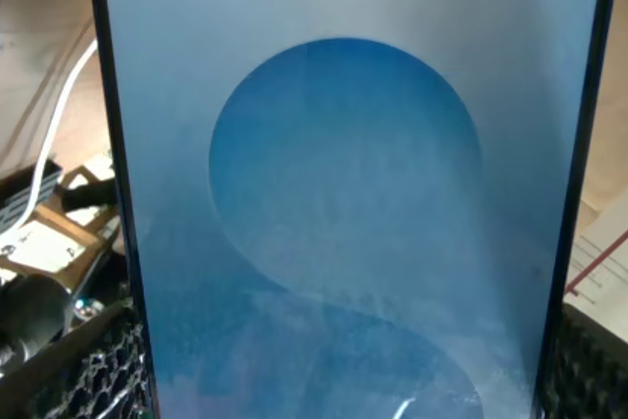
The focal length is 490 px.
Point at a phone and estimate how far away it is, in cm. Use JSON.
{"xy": [351, 24], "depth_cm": 7.3}
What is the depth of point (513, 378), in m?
0.09
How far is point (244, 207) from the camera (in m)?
0.08
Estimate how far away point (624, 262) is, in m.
3.12
